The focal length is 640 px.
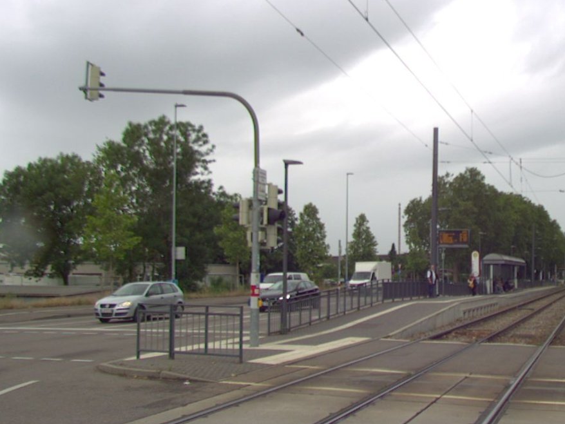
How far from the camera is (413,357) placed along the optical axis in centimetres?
1204

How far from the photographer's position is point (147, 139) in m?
62.9

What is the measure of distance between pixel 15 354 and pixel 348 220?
54900mm

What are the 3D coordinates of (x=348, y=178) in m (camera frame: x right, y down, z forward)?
(7.08, -3.43, 68.12)

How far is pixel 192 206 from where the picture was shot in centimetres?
6589

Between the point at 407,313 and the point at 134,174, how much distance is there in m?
43.8

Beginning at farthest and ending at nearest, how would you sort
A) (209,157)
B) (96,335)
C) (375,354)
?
1. (209,157)
2. (96,335)
3. (375,354)

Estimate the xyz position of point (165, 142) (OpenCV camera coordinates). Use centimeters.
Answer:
(-1068, -625, 6430)

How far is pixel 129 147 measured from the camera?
60.4m

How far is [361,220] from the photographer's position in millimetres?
73399

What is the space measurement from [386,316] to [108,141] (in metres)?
51.4

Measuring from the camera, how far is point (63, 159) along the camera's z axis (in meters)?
69.6

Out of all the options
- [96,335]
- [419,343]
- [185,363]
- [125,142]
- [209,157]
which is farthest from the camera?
[209,157]

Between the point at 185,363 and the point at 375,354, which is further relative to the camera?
the point at 375,354

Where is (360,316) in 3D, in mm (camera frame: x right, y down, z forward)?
(2644, 3440, 21408)

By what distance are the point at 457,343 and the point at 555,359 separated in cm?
380

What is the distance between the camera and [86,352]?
1448cm

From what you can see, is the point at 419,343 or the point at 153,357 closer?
the point at 153,357

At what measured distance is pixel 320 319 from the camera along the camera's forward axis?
65.7 ft

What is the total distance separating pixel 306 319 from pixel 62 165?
5607 cm

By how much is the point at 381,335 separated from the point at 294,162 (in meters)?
5.08

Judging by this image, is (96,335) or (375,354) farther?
(96,335)

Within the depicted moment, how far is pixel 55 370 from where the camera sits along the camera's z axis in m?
11.6
